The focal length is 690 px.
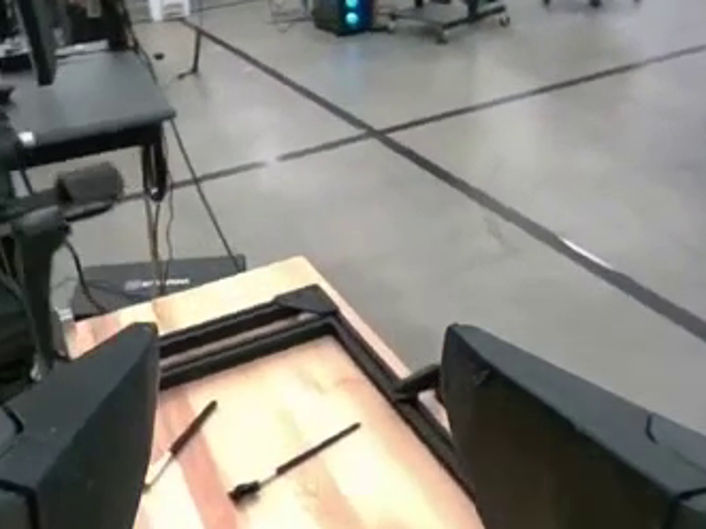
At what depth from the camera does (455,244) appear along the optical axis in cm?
275.0

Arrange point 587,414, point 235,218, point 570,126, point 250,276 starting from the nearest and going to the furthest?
point 587,414 → point 250,276 → point 235,218 → point 570,126

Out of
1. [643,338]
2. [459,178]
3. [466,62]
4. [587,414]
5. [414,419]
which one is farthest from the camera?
[466,62]

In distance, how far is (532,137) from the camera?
140.39 inches

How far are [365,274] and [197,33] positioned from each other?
3747mm

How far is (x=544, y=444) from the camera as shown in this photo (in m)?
0.081

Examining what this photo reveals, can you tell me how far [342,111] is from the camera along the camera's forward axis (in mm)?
3953

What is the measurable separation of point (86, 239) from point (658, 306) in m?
2.084

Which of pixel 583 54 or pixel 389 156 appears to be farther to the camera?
pixel 583 54

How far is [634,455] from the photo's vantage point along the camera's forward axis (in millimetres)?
70

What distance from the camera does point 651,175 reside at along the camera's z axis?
3194 mm

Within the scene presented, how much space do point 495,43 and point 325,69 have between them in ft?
3.915

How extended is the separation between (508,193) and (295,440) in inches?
100.02

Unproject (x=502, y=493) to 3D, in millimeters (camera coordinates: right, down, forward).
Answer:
(18, 28, 91)

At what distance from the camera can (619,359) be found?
2.199 m

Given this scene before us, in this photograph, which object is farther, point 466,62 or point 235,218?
point 466,62

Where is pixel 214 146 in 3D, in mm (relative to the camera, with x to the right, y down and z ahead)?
(-741, -632, 3616)

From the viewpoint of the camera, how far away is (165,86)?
4.536m

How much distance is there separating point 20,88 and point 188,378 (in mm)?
833

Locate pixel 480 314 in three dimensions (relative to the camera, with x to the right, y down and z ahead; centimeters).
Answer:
(40.6, 16.1, 237.4)

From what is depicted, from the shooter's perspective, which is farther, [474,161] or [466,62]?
[466,62]

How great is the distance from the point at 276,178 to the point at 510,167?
42.31 inches

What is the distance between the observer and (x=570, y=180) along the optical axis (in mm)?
3180
